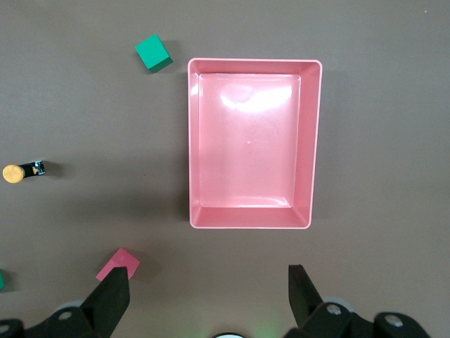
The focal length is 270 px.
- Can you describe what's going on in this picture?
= A robot's black gripper fingers are over a grey surface with a pink tray, green and pink blocks, and a small black item with a yellowish round end.
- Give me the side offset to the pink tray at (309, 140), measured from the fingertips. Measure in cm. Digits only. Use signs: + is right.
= 17.9
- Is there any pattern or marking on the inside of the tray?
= No pattern stands out, just a plain glossy surface with bright reflections of light.
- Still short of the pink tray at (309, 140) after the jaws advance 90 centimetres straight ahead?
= No.
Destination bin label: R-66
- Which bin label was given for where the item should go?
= R-66
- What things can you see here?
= Pink tray, green blocks, pink block, small black item with a yellowish end, black gripper fingers
